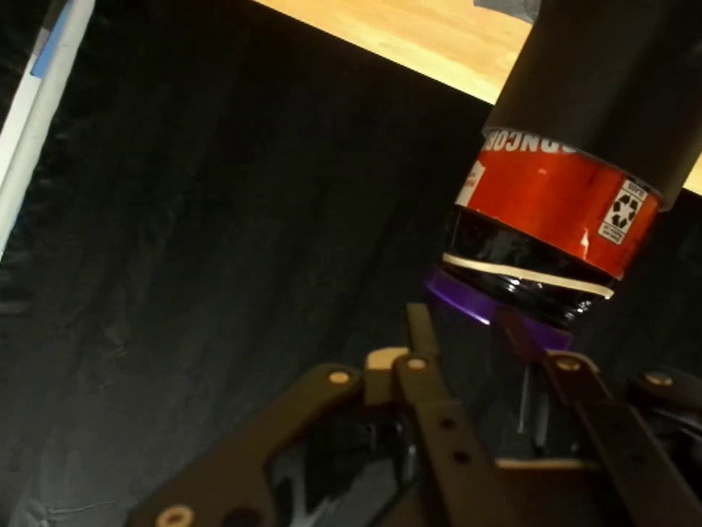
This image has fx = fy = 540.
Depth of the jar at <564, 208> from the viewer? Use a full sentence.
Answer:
The distance between the camera and the jar at <564, 208> comes out to 184 mm.
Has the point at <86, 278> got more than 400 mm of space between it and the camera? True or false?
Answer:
true
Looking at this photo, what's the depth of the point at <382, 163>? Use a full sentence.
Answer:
The point at <382, 163> is at a depth of 664 mm.
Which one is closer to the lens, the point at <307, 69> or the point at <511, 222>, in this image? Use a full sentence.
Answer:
Of the point at <307, 69> and the point at <511, 222>, the lower depth value goes to the point at <511, 222>.
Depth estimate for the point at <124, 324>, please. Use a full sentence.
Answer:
Along the camera's viewing axis, the point at <124, 324> is 776 mm out.
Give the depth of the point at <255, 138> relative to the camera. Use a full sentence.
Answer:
The distance between the lens and the point at <255, 138> is 696 mm.
